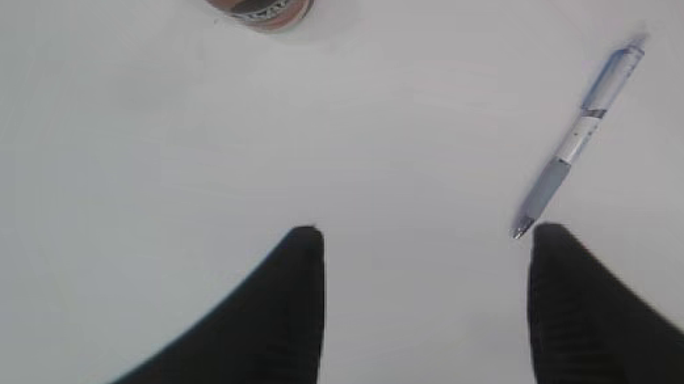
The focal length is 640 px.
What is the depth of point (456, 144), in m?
0.404
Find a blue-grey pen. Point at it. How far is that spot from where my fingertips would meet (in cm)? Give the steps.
Where the fingertips would meet: pixel (427, 272), depth: about 12.0 cm
Blue-grey pen: pixel (625, 58), depth: about 39.6 cm
Forward = object depth - fingertip depth = 39.6 - 12.0 = 27.6 cm
Right of the fingertips: about 12.6 cm
Down from the fingertips: about -5.9 cm
Distance = sqrt(forward^2 + right^2 + down^2) = sqrt(27.6^2 + 12.6^2 + (-5.9)^2) = 30.9 cm
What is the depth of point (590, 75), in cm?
40.4
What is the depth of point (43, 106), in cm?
41.1
